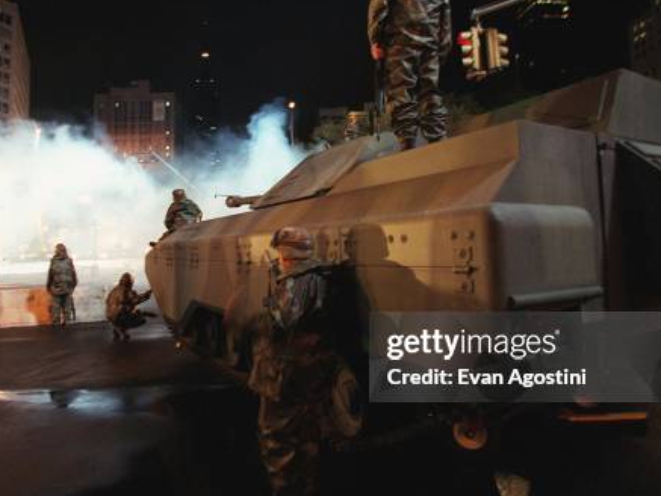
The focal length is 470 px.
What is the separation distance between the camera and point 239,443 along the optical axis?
3.29 meters

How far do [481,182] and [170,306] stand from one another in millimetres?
4095

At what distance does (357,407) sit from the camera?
2.67 metres

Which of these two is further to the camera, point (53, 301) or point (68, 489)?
point (53, 301)

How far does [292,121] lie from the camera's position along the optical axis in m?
25.7

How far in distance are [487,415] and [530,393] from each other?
0.83 ft

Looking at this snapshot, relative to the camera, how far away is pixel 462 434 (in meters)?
2.39

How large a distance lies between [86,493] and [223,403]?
5.57 ft

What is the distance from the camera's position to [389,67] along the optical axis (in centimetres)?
389

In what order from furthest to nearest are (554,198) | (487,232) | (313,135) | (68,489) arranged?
(313,135) → (68,489) → (554,198) → (487,232)

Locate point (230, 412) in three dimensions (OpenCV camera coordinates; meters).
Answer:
(-0.85, 1.39, 3.95)

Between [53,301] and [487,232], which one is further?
[53,301]

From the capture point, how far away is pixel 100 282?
14731 mm

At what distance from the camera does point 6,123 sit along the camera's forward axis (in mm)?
66696

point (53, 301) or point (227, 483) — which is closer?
point (227, 483)

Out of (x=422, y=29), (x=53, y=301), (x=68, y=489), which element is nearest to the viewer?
(x=68, y=489)

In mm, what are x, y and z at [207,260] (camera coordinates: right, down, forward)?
(-1120, 117, 4220)

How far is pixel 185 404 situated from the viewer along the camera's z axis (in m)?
4.18

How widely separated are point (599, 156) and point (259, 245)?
208cm

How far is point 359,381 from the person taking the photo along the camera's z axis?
2.65 metres

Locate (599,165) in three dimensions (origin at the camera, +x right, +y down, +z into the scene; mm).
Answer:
(1294, -400, 2437)

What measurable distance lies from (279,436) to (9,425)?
270 centimetres

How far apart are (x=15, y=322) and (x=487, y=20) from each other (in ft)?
70.8
